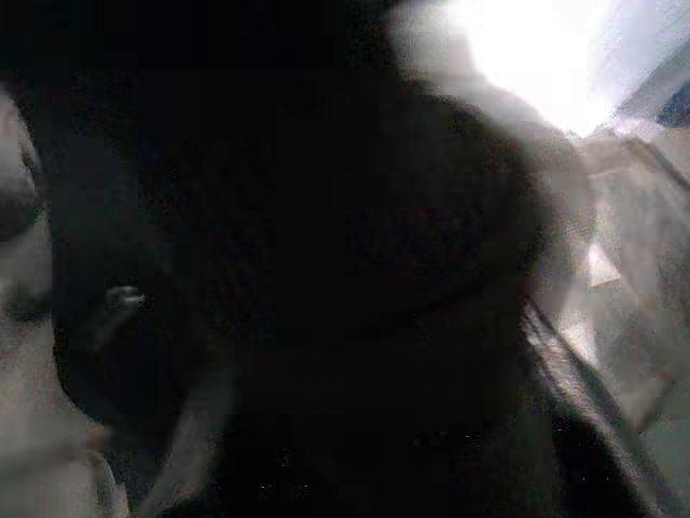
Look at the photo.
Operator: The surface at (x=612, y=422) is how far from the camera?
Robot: It's 6.1 cm away.
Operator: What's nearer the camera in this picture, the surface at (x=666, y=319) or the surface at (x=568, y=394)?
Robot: Looks like the surface at (x=568, y=394).
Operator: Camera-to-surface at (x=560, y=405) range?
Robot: 6.2 cm from the camera.
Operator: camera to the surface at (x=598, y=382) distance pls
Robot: About 6.7 cm.
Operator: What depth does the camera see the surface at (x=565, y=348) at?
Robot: Approximately 7.1 cm.
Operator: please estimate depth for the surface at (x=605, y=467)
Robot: 5.7 cm.
